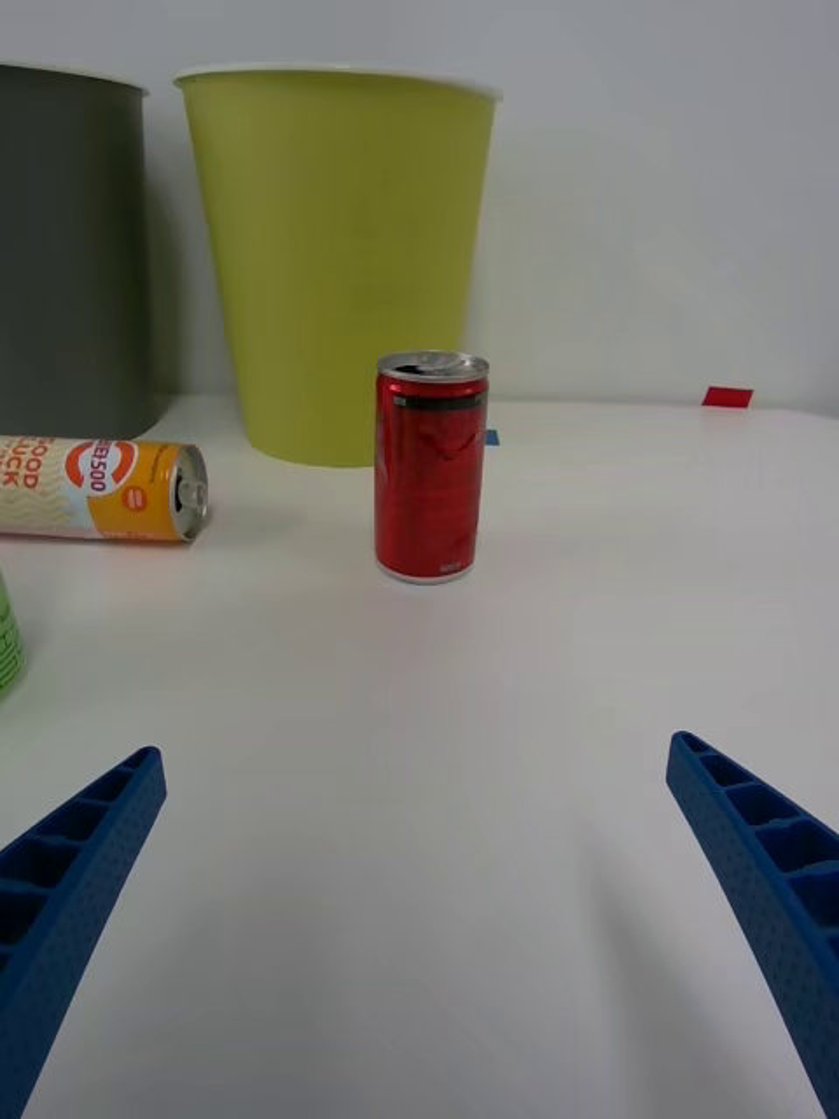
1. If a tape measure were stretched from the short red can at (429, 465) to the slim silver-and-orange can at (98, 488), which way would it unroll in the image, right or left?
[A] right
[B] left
[B] left
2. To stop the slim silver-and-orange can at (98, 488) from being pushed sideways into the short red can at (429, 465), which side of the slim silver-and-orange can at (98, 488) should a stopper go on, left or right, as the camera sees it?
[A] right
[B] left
[A] right
